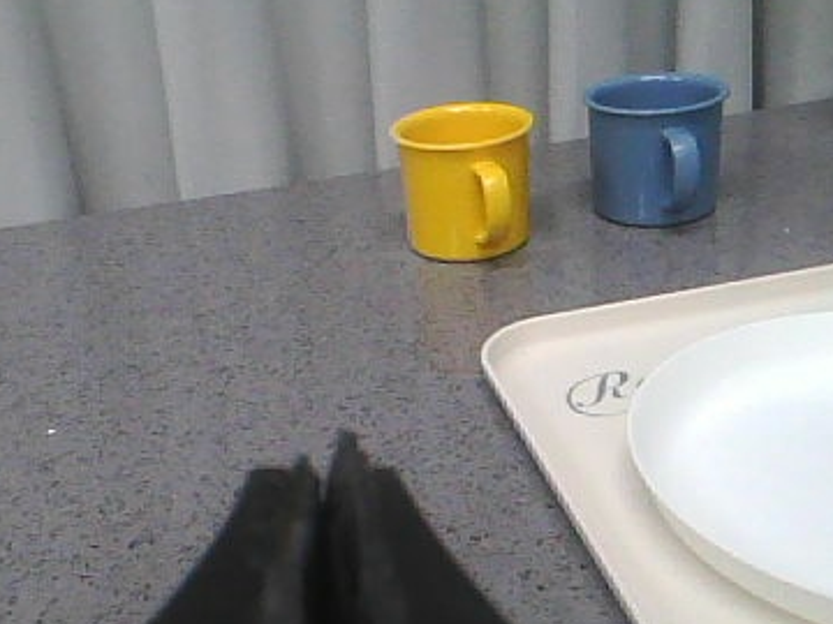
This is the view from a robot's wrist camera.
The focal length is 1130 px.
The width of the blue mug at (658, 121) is 6.8 cm.
